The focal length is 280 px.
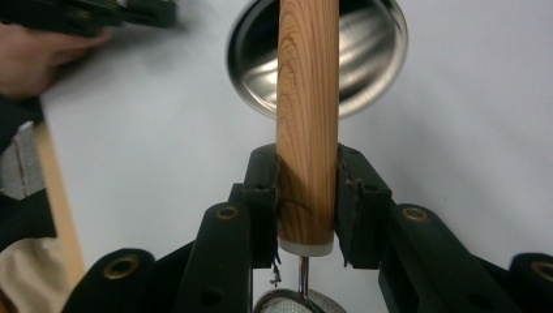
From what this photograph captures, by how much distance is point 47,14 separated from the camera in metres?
0.206

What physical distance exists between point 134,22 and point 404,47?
0.716ft

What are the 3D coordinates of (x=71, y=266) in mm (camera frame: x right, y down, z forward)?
(-171, 93, 235)

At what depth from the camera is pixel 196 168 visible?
0.224 meters

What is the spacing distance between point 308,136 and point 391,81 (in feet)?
0.478

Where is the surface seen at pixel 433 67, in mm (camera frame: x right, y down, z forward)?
(115, -65, 205)

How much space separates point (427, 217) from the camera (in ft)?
0.231

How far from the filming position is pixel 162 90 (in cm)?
25.5

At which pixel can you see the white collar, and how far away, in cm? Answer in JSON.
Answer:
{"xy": [307, 247], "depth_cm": 9.2}

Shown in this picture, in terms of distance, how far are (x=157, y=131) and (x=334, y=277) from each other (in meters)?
0.182

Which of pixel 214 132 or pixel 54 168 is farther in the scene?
pixel 54 168

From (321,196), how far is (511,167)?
15.6 centimetres

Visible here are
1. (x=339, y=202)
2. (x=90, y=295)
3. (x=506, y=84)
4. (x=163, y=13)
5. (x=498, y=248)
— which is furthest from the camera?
(x=163, y=13)

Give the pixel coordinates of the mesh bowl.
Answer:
(291, 304)

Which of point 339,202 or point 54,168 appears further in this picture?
point 54,168

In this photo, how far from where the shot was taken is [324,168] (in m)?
0.093

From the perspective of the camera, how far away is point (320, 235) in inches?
3.62

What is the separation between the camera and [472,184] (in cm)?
17.7

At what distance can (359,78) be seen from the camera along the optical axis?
208mm
